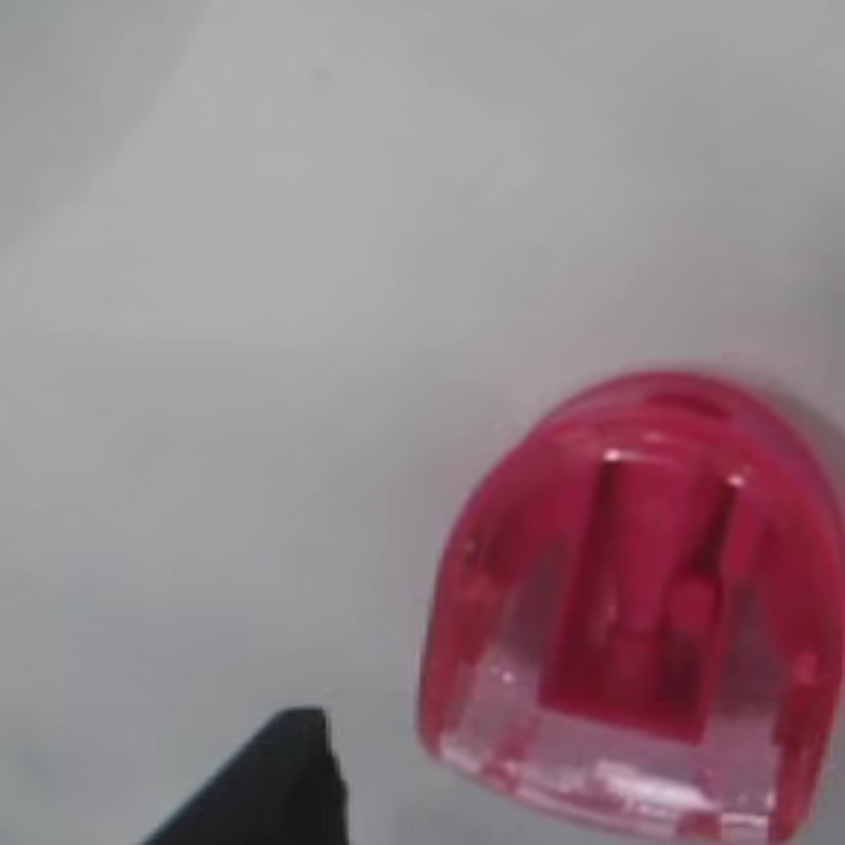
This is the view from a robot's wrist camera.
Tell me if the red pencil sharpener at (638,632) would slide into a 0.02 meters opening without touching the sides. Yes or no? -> no
